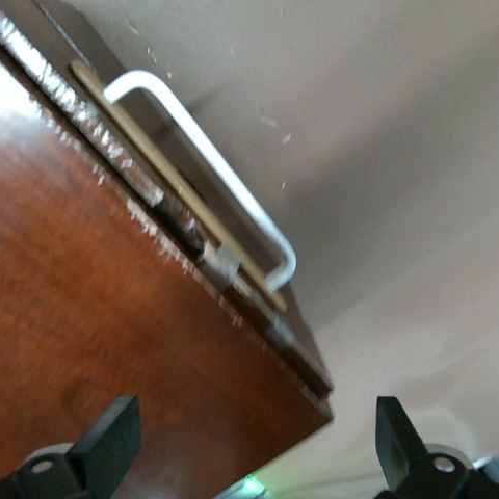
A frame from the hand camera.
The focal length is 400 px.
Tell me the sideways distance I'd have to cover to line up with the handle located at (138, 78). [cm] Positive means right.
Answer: -7.3
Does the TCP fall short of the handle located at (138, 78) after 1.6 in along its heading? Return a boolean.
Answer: True
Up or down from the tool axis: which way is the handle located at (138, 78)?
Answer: up
